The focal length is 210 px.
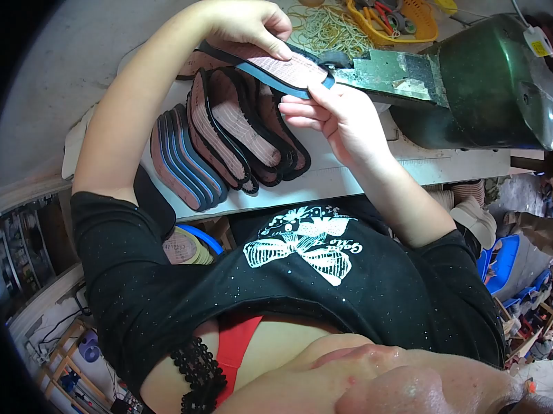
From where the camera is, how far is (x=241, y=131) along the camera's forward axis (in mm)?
331

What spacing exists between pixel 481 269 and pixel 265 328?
1.669 m

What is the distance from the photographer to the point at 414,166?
39.6 centimetres

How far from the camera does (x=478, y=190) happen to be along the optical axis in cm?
64.6

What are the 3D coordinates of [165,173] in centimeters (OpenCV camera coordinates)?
(-23.8, -7.1, 40.2)

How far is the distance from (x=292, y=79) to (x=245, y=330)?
0.272 meters

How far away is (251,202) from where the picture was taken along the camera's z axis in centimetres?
44.3

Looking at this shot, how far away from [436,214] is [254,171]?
0.329 m

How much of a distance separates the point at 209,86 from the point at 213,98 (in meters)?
0.034

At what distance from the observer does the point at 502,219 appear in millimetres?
926

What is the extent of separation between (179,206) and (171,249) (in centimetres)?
9.9

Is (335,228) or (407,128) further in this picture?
(407,128)

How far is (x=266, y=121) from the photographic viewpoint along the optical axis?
35.5 cm

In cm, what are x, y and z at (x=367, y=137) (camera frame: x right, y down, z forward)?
(9.3, -7.5, 19.9)

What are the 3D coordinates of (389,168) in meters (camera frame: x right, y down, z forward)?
(0.125, -0.045, 0.211)

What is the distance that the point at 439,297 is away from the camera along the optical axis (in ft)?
0.479

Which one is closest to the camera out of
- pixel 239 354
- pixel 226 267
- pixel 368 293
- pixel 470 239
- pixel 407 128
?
pixel 239 354

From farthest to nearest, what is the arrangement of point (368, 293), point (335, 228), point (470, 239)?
point (470, 239) > point (335, 228) > point (368, 293)

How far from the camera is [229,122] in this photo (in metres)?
0.326

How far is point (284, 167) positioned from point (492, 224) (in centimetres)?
94.3

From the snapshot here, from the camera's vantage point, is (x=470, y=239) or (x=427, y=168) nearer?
(x=427, y=168)

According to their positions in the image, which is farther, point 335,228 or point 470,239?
point 470,239

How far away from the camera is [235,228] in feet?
1.766
